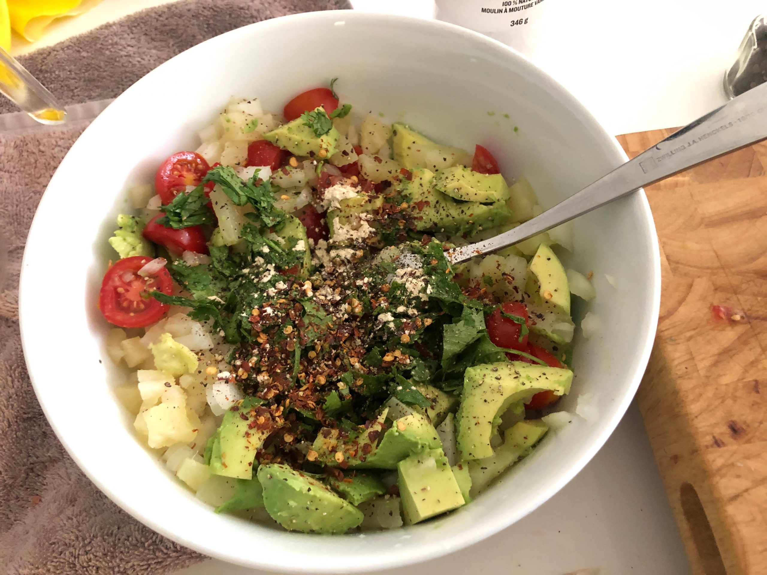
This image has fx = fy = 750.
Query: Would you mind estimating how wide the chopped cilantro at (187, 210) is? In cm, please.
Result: The chopped cilantro at (187, 210): about 1.4 cm.
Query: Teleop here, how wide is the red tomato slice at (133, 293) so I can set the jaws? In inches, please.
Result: Best guess: 1.1 in.
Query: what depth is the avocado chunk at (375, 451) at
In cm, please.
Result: That's 25.6 cm.
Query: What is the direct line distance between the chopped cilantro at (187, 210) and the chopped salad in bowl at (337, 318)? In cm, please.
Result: Straight line: 7.4 cm.
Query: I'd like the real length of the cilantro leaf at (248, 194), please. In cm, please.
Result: I'd say 3.5 cm.
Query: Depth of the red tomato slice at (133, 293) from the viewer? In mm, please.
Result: The depth is 287 mm.
